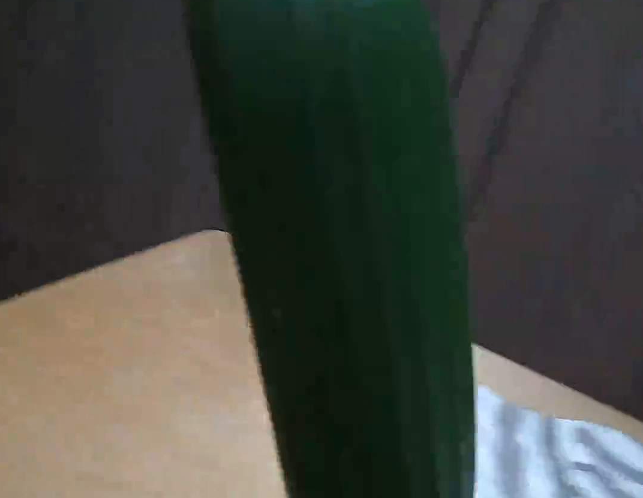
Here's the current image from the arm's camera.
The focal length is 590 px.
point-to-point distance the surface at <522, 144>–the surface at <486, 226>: 14.4 centimetres
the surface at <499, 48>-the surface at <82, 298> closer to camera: the surface at <82, 298>
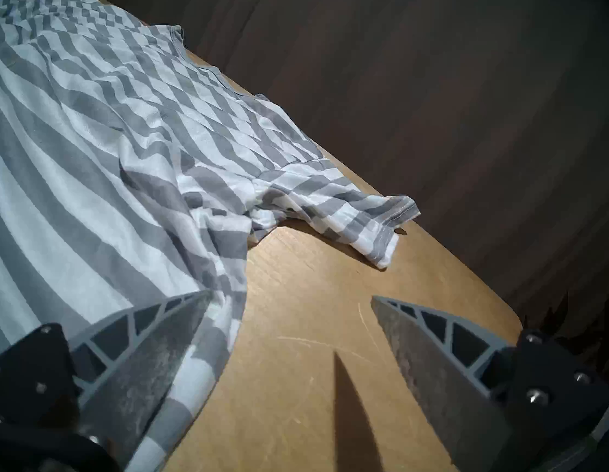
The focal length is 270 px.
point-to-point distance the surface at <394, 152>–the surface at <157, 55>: 81.0 centimetres
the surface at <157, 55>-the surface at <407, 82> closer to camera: the surface at <157, 55>
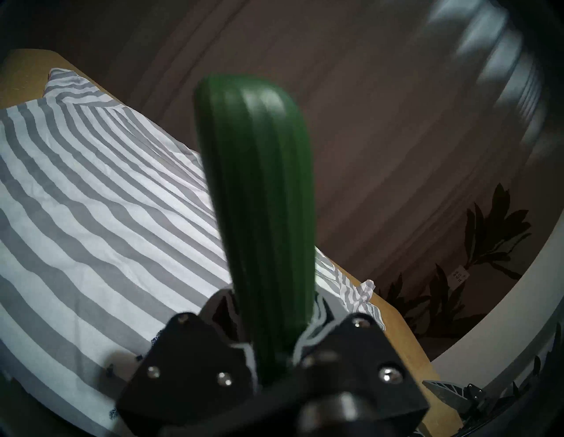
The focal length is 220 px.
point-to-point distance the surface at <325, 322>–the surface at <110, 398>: 11.3 centimetres
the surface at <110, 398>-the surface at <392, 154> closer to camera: the surface at <110, 398>
